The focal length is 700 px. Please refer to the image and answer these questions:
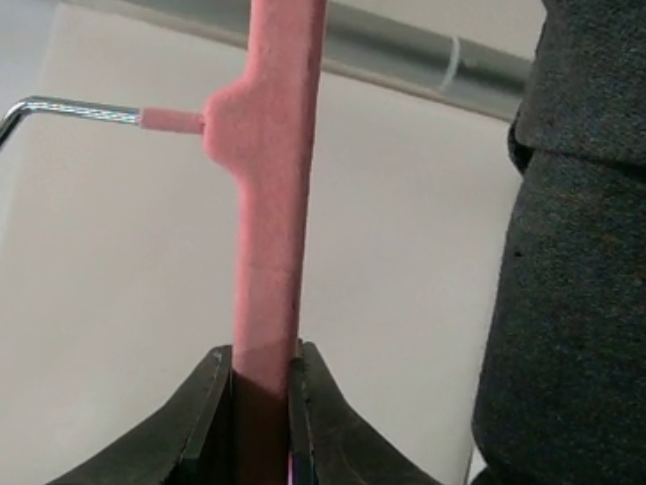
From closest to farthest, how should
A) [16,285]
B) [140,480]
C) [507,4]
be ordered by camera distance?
[140,480]
[507,4]
[16,285]

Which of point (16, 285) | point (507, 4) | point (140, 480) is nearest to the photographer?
point (140, 480)

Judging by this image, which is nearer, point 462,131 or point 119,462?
point 119,462

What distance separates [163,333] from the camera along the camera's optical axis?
0.793 m

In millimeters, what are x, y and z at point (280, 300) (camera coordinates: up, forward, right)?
(-10, 124, -8)

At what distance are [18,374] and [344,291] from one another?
0.383 metres

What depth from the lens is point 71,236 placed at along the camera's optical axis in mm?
774

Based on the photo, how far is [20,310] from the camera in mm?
766

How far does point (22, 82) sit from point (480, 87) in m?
0.673

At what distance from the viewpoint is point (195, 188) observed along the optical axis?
2.614 ft

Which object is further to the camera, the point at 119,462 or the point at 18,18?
the point at 18,18

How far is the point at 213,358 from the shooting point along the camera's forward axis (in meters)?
0.128

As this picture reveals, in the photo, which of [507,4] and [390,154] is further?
[390,154]

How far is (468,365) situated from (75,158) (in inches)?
20.49

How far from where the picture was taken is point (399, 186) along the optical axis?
0.835m

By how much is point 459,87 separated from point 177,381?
63.6 centimetres

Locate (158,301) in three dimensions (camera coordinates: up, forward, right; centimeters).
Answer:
(-6.8, 79.1, -18.9)

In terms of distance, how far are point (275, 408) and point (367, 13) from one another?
0.148 m

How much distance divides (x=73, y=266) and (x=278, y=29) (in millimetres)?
717

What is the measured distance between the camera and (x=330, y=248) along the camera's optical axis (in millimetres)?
823

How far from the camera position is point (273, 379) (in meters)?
0.127

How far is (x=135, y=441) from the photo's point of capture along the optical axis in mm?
89

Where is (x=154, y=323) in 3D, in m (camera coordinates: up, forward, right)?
(-0.092, 0.791, -0.193)
